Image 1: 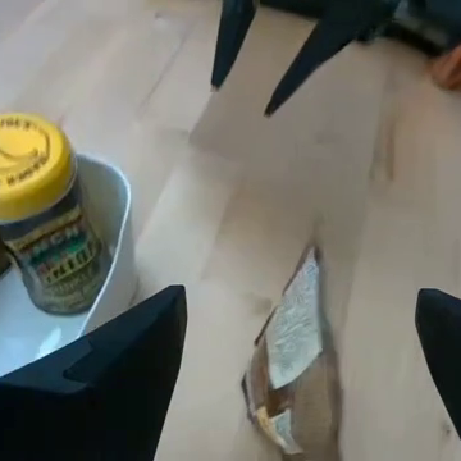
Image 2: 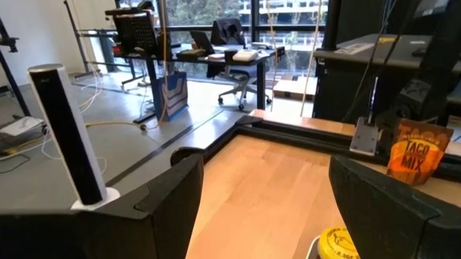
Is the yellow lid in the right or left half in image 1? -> left
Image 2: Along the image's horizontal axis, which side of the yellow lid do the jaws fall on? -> left
